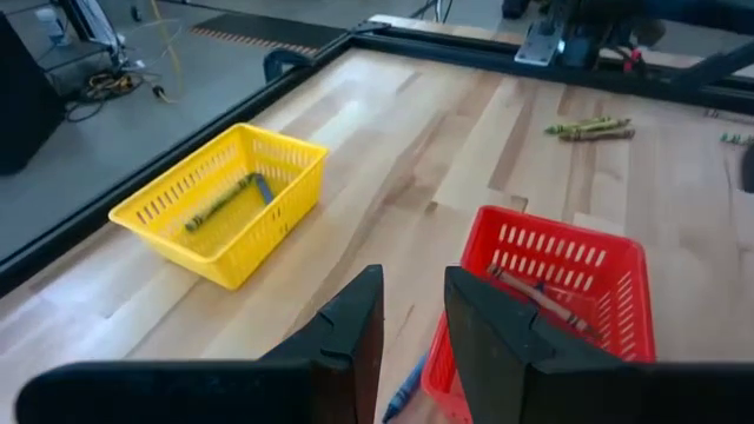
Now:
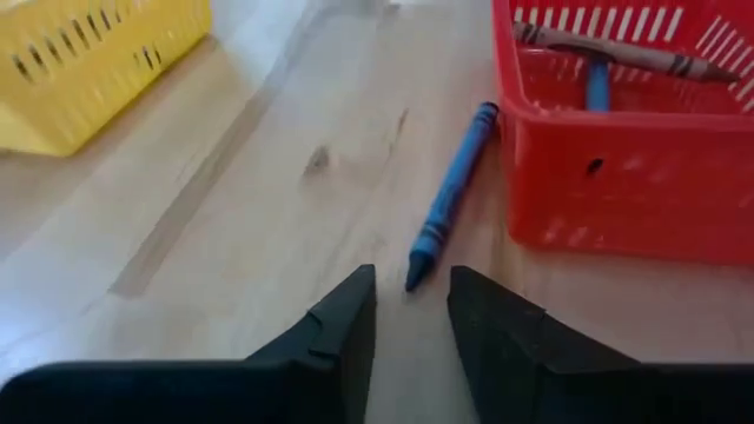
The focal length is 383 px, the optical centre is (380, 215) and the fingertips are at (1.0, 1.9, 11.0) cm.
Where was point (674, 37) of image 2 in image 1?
[588, 290]
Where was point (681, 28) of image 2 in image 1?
[592, 287]
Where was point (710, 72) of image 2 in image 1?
[588, 329]
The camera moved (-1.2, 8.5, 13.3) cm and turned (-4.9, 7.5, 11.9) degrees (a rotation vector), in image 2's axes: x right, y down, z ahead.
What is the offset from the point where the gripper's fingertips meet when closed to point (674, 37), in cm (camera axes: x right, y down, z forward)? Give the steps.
In image 1: (588, 290)
Lens distortion: small
Without the rotation = (588, 290) rotated by (4.9, -7.5, -11.9) degrees = (533, 217)
Disparity in y = 217 − 37 = 180 px
Pixels from centre = 217 − 215 = 2 px
Depth = (focal length × move down − pixels from centre × move ahead) / disparity = (383 × 8.5 − 2 × 13.3) / 180 = (3255.5 − 26.6) / 180 = 3228.9 / 180 = 17.9 cm
Right of the camera ≈ 13.9 cm
Down from the camera ≈ -8.5 cm
Offset = (right, down, depth) − fingertips = (13.9, -8.5, 17.9) − (1.0, 1.9, 11.0) = (12.9, -10.4, 6.9) cm
Would closing now pinch that exact spot? no
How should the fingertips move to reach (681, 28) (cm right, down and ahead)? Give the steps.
In image 1: (592, 287)
Lens distortion: small
Without the rotation = (592, 287) rotated by (4.9, -7.5, -11.9) degrees = (536, 213)
Disparity in y = 213 − 28 = 185 px
Pixels from centre = 213 − 215 = -2 px
Depth = (focal length × move down − pixels from centre × move ahead) / disparity = (383 × 8.5 − (-2) × 13.3) / 185 = (3255.5 − (-26.6)) / 185 = 3282.1 / 185 = 17.7 cm
Right of the camera ≈ 14.1 cm
Down from the camera ≈ -8.8 cm
Offset = (right, down, depth) − fingertips = (14.1, -8.8, 17.7) − (1.0, 1.9, 11.0) = (13.1, -10.7, 6.7) cm
Would closing now pinch that exact spot? no
